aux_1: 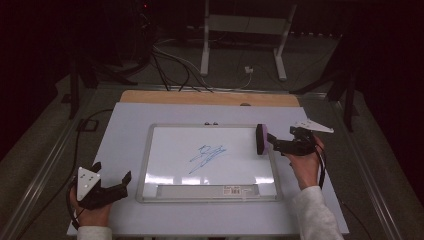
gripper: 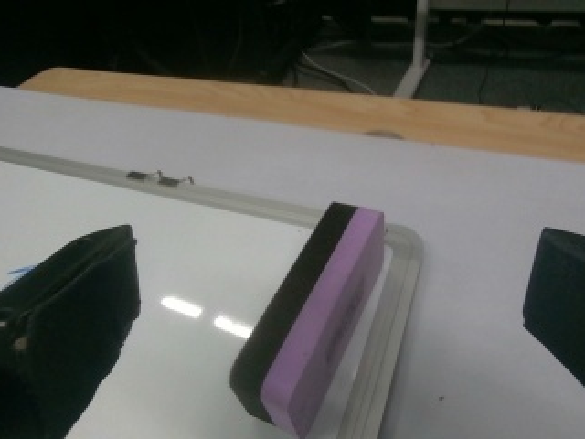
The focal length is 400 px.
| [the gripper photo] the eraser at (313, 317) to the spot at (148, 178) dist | 22 cm |
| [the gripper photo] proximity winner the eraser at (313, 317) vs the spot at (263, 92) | The eraser at (313, 317) |
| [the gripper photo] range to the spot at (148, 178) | 33 cm |
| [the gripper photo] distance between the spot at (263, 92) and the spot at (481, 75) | 146 cm |
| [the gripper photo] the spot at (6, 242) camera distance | 30 cm |
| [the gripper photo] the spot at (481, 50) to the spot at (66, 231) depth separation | 145 cm |
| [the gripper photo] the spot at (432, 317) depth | 22 cm |
